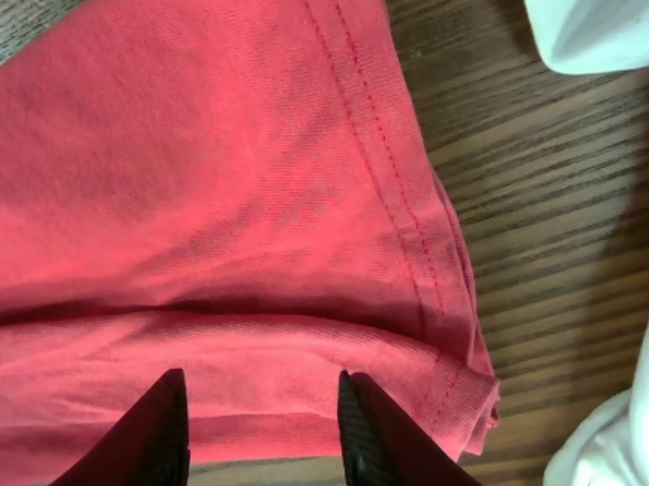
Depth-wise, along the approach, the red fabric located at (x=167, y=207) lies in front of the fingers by 6.6 cm.
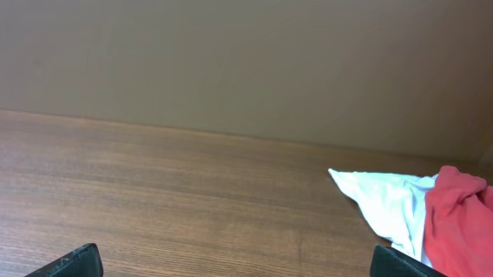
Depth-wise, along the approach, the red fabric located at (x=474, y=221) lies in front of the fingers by 24.4 cm.
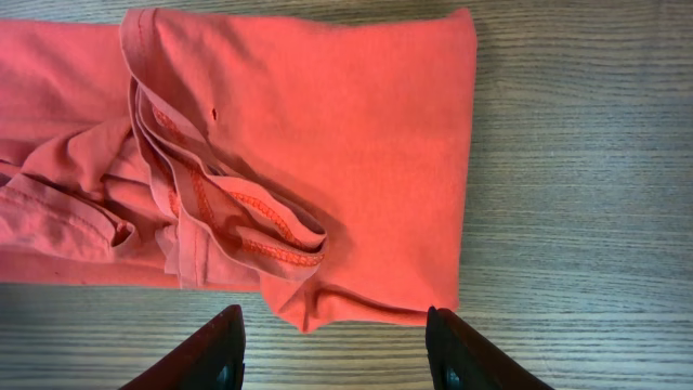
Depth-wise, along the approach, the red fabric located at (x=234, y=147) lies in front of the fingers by 9.9 cm.
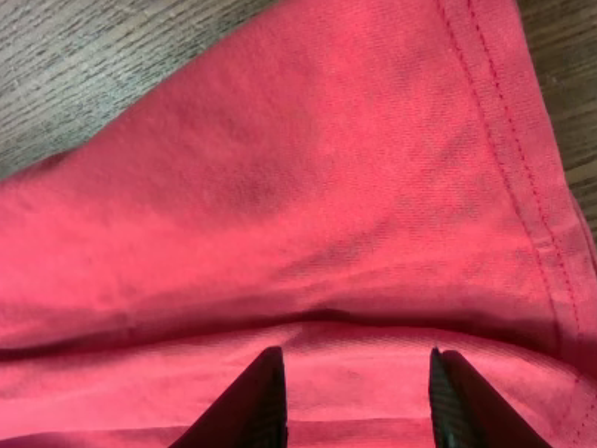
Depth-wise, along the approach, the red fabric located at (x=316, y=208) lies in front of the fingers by 6.4 cm.
